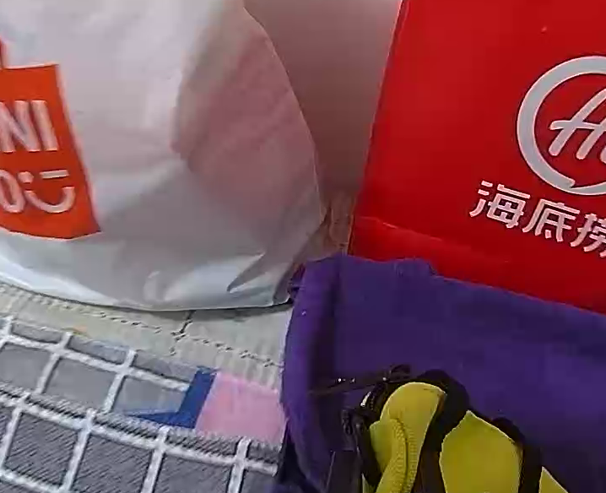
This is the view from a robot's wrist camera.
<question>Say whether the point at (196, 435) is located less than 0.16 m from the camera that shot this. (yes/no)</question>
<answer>No.</answer>
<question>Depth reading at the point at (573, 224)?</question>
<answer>0.278 m.</answer>
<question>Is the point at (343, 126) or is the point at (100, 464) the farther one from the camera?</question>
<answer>The point at (343, 126).</answer>
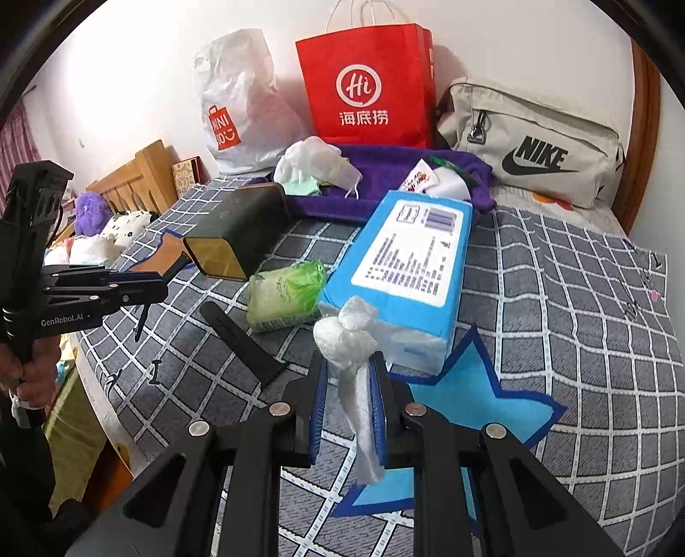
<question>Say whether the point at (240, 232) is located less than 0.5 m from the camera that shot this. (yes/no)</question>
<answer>Yes.</answer>
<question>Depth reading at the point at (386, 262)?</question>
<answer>0.184 m.</answer>
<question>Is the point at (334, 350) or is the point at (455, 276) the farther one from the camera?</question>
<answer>The point at (455, 276).</answer>
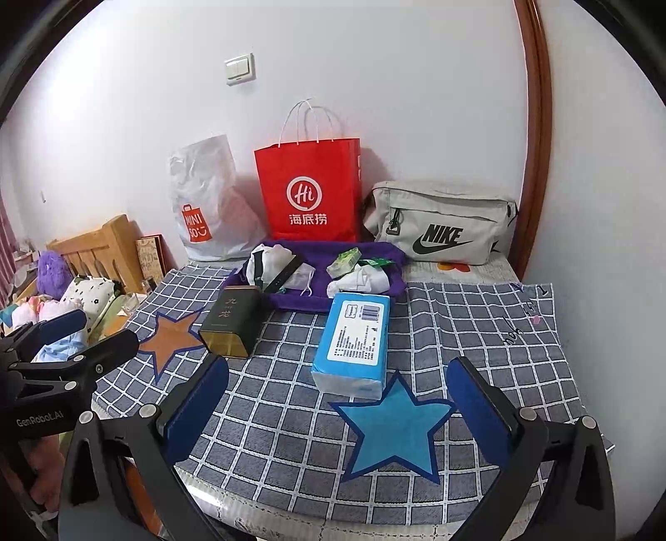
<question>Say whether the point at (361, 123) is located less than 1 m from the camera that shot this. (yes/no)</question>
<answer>Yes.</answer>
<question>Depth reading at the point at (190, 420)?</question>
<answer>0.069 m.</answer>
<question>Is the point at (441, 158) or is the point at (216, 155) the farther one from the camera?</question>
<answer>The point at (441, 158).</answer>
